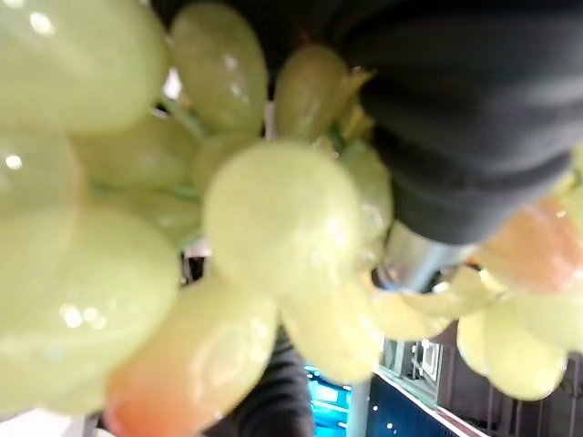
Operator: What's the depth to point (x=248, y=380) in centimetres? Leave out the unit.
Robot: 7.2
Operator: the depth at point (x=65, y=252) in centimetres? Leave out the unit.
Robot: 5.4
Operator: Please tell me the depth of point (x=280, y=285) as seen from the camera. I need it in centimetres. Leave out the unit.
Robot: 6.3
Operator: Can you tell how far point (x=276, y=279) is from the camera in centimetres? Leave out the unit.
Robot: 6.1
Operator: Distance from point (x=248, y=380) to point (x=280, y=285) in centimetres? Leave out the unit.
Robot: 2.9
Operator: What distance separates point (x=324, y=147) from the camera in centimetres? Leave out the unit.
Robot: 8.5
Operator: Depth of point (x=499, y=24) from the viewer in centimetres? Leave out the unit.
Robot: 3.8
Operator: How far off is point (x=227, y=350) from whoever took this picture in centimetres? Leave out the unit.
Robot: 6.7
